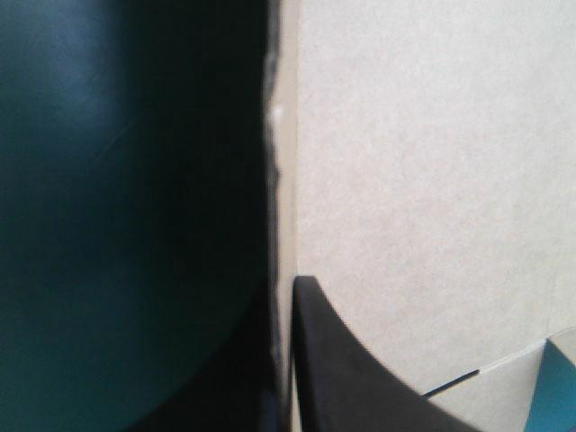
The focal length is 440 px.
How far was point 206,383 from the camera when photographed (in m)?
0.071

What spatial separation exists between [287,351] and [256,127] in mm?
82

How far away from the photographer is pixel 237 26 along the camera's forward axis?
14.8 cm

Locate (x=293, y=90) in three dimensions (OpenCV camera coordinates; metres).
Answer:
(0.003, -0.038, 0.162)

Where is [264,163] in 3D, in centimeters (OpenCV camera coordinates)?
(-0.8, -1.2, 16.7)

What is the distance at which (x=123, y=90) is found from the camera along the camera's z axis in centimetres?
13.7

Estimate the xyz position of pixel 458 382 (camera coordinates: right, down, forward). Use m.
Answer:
(0.101, 0.110, 0.262)

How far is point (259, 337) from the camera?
0.086 metres

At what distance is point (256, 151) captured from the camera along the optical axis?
0.539 ft

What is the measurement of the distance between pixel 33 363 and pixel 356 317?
0.131 metres

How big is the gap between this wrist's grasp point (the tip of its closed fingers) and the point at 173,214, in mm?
60

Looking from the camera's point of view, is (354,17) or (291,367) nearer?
(291,367)

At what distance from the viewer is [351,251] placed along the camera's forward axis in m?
0.195

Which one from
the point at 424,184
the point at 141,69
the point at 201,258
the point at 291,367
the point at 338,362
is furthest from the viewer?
the point at 424,184

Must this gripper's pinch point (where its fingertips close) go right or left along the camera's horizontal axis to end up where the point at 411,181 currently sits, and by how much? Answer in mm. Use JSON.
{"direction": "right", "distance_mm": 55}

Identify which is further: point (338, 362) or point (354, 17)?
point (354, 17)

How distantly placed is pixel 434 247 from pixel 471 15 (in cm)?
10.4

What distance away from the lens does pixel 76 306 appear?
0.150m

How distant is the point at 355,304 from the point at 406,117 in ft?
0.286

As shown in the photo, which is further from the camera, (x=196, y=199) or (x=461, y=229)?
(x=461, y=229)

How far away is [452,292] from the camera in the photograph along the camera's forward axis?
0.768 feet

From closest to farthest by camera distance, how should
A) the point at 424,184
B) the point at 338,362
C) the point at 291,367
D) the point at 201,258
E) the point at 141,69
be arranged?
1. the point at 338,362
2. the point at 291,367
3. the point at 141,69
4. the point at 201,258
5. the point at 424,184

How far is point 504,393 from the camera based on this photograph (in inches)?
11.29

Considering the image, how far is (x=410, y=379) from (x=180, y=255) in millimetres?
152

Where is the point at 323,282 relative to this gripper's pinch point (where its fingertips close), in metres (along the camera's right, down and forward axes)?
(0.015, 0.007, 0.072)

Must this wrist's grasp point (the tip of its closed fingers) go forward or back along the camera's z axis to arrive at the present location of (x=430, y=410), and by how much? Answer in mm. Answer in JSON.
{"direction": "back", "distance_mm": 58}

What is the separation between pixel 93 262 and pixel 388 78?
12.7cm
